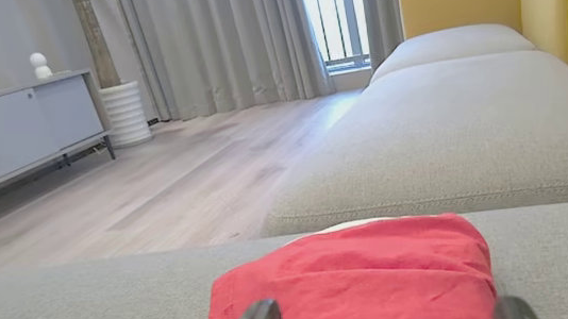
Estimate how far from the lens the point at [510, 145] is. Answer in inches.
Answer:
25.8 inches
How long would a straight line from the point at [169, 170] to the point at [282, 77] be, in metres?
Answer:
1.540 metres
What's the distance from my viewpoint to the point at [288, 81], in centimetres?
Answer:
402.4 centimetres
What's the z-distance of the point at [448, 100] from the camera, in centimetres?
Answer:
96.5 centimetres
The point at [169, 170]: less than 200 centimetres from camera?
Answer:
No
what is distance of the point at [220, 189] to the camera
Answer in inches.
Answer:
85.7 inches
